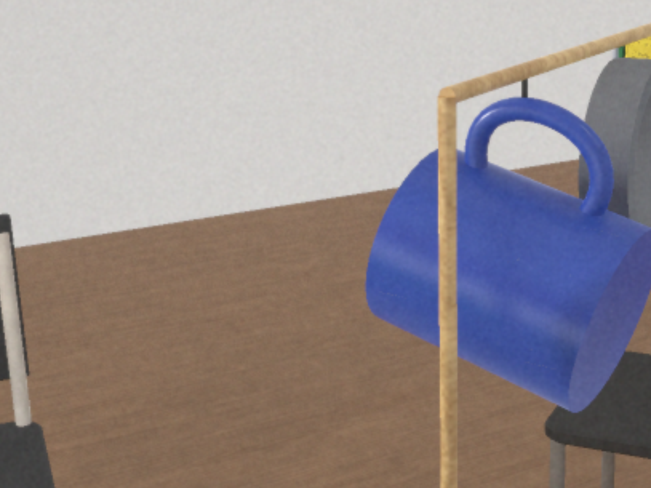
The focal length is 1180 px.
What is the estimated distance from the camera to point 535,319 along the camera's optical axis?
46.3 centimetres

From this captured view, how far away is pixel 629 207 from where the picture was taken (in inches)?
21.45

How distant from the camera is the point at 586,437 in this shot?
204.5 cm

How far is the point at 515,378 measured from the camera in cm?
48.7

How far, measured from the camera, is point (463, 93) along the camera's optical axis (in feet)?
1.42

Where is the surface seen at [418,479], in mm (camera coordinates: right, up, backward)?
(227, -576, -2883)

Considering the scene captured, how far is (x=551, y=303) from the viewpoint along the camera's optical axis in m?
0.46

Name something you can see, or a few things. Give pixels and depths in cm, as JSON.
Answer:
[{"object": "mug", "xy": [520, 263], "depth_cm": 46.8}]

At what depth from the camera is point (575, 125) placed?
0.47 meters

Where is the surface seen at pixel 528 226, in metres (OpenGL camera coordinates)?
(0.082, 0.007, -0.474)

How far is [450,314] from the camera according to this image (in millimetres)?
449

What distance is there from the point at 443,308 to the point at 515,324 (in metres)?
0.04

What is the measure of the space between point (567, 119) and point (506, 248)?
0.191 ft
